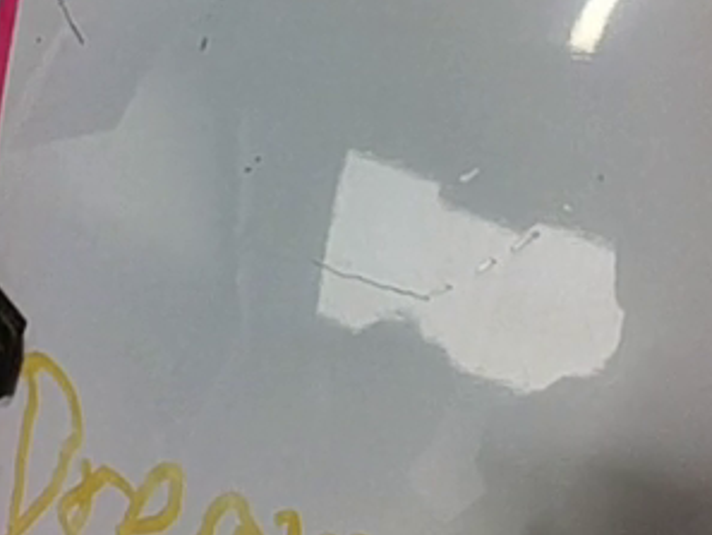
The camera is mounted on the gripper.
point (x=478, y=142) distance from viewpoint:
13.5 cm
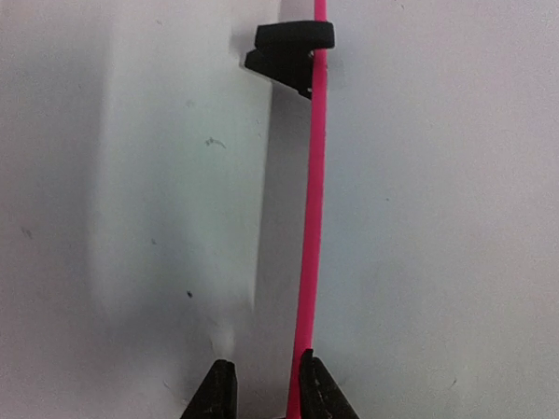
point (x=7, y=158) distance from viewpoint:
7.3 cm
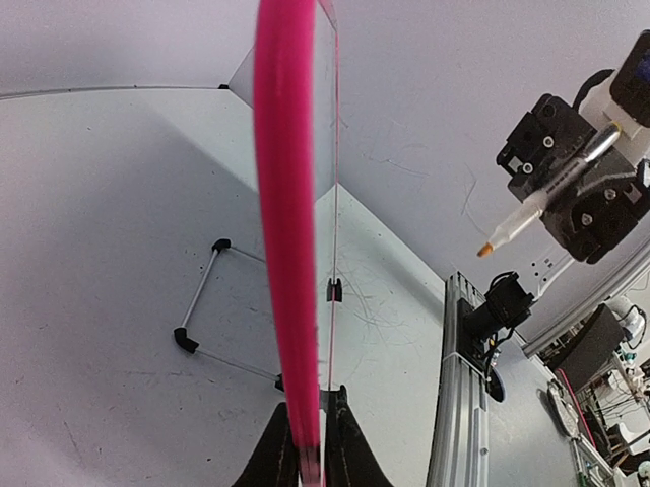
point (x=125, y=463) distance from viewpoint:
17.5 cm
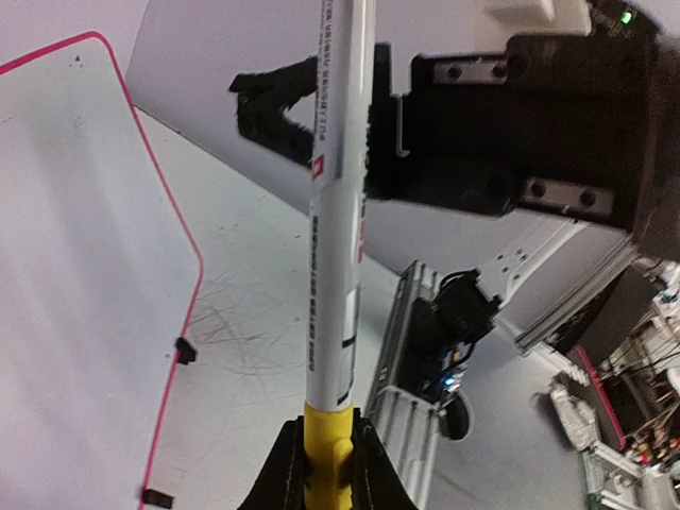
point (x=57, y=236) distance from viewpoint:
19.5 cm
